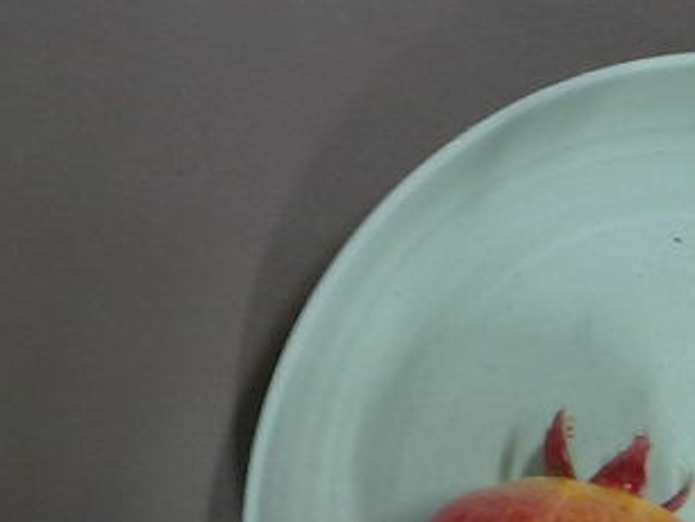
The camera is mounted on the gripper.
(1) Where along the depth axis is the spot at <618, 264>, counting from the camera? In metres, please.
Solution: About 0.261 m.
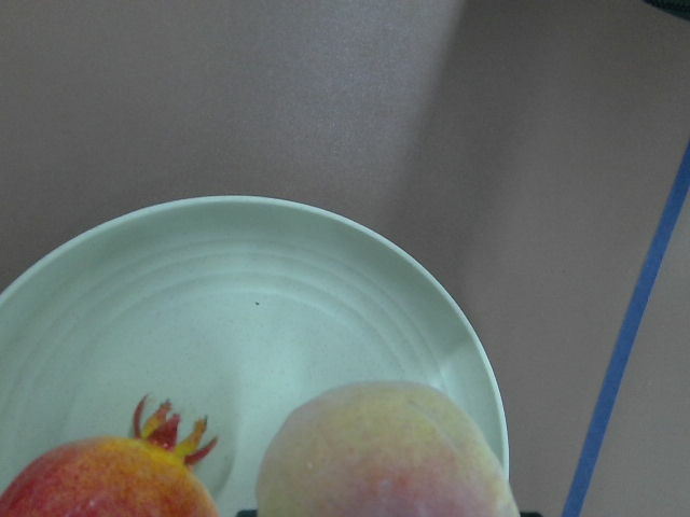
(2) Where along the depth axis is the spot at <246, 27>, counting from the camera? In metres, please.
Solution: About 0.227 m.
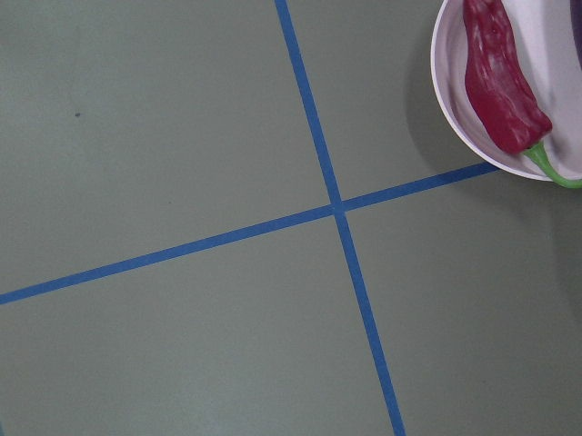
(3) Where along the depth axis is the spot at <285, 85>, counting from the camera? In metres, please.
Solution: About 0.383 m.
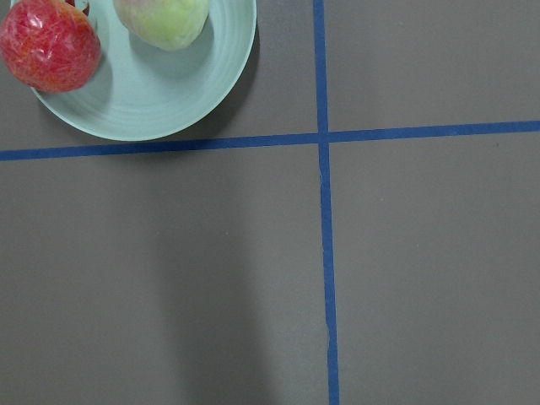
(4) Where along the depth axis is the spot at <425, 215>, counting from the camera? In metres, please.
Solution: About 0.379 m.
